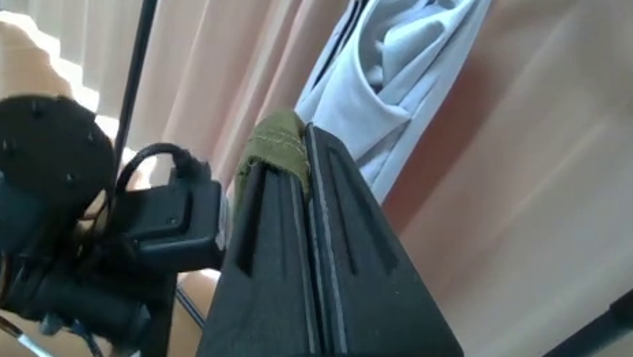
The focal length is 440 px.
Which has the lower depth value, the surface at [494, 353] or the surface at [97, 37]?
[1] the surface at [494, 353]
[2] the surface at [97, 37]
1
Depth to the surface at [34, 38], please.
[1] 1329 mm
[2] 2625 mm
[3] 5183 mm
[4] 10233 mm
1
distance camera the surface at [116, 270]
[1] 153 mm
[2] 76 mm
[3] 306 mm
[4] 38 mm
3
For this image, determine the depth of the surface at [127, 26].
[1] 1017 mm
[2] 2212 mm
1
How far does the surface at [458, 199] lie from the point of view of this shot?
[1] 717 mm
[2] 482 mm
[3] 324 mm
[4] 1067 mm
1
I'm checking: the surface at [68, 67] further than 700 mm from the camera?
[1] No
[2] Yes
2
